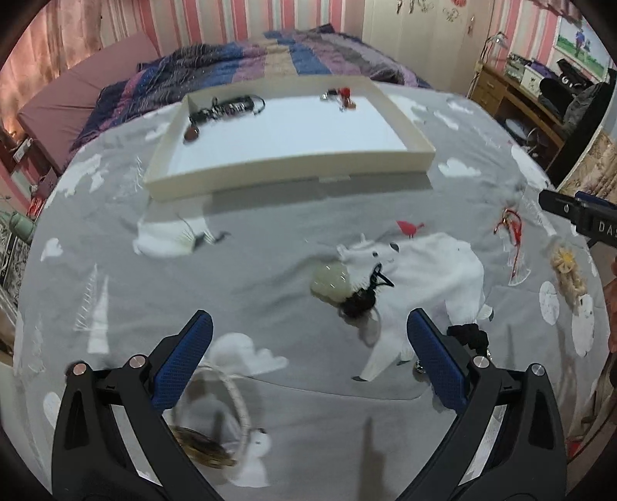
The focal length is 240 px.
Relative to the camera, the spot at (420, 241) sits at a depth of 21.0 cm.
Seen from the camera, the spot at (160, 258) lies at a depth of 19.4 cm.
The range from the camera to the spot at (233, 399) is 13.8 cm.
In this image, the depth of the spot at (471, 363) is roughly 6.1 cm.
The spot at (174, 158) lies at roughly 26.7 cm from the camera.
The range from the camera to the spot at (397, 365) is 15.4 cm.
